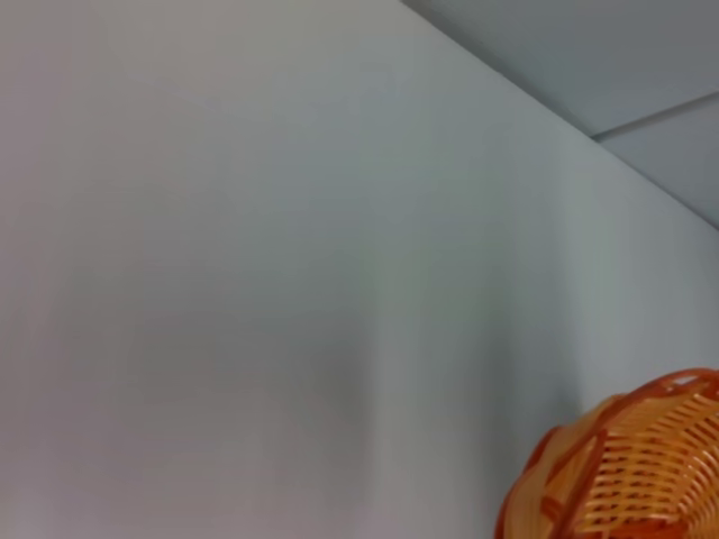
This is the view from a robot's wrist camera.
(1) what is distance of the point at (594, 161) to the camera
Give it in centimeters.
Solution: 51.0 centimeters
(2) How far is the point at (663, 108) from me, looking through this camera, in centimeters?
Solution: 49.4 centimeters
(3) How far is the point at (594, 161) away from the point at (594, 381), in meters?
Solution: 0.163 meters
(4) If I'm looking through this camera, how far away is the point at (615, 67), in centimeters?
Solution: 45.2 centimeters
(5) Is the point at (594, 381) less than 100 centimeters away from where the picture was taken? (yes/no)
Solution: yes
